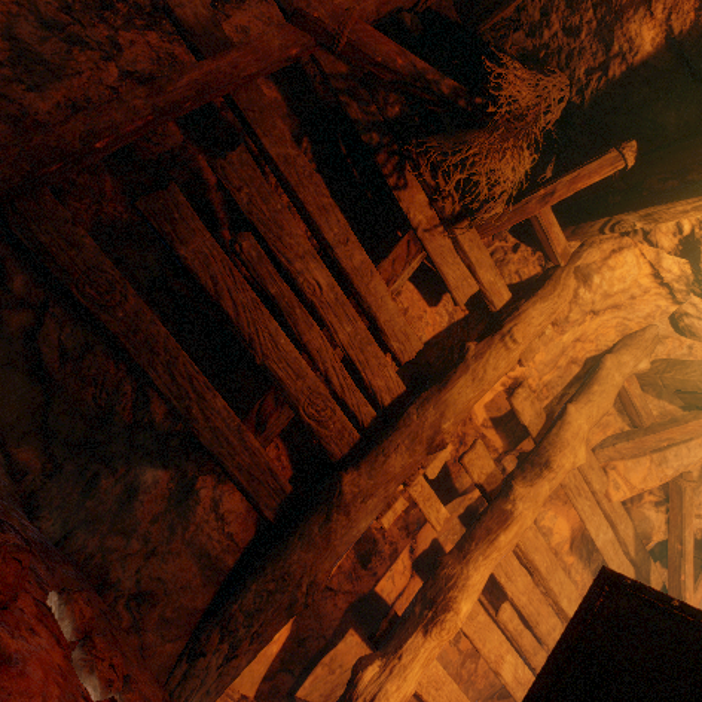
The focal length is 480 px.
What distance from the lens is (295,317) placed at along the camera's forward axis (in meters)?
3.12

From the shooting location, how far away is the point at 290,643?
3.68m

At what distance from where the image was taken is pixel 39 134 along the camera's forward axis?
235cm

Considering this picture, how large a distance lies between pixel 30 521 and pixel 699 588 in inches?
238

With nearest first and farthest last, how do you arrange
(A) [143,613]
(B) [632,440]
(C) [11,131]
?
(A) [143,613] → (C) [11,131] → (B) [632,440]

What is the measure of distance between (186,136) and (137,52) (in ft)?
1.89

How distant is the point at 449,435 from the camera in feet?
10.9

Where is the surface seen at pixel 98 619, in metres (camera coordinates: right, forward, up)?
(-1.12, 2.39, -1.20)

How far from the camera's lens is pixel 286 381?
3107 mm

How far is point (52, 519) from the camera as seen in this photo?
2.79 metres

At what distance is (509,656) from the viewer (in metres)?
4.09

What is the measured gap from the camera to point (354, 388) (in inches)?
131

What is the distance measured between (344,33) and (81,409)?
9.13 feet

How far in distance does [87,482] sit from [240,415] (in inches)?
34.8

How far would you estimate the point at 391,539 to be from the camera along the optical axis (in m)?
4.18

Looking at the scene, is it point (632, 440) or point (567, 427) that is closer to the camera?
point (567, 427)

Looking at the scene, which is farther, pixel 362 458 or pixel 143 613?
pixel 362 458

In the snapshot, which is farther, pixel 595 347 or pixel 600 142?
pixel 595 347

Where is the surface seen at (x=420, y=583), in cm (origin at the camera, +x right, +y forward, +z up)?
(65, 445, -209)

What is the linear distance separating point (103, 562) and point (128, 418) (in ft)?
2.76

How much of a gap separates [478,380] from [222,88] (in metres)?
2.51

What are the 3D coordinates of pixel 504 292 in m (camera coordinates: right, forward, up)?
(1.32, 3.90, 0.51)

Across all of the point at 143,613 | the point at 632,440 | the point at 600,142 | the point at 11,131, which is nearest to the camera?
the point at 143,613
